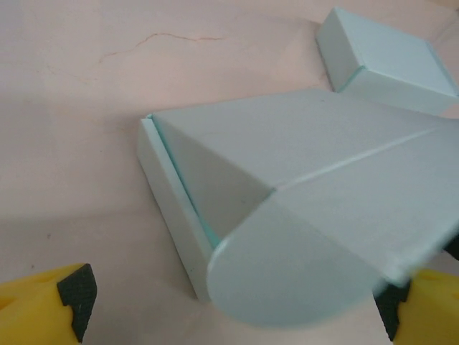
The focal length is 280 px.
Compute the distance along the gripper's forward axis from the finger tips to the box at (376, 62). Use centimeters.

24.2 centimeters.

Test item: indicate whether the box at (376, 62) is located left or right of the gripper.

Right.

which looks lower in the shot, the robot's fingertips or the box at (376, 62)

The robot's fingertips.

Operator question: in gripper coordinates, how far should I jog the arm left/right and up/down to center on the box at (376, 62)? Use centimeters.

Right 14.9 centimeters, up 4.8 centimeters.

